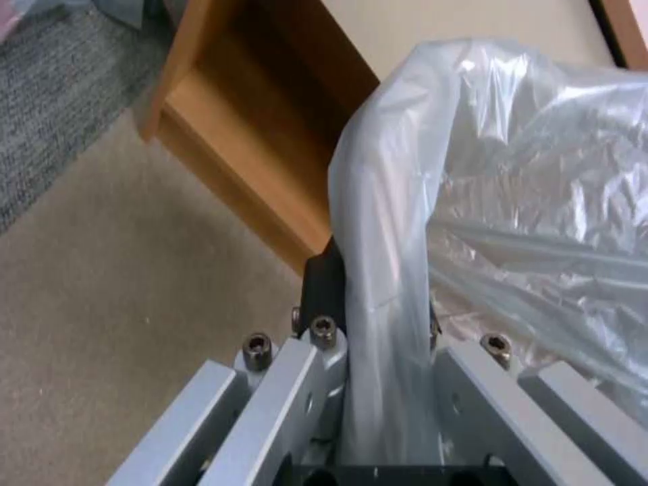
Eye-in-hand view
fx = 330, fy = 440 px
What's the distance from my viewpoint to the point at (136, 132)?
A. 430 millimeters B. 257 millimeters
A
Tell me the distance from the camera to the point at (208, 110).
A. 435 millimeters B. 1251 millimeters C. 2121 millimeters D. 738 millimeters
A
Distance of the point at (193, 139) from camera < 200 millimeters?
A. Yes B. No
B
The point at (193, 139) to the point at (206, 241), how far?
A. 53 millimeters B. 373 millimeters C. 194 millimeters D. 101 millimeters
D
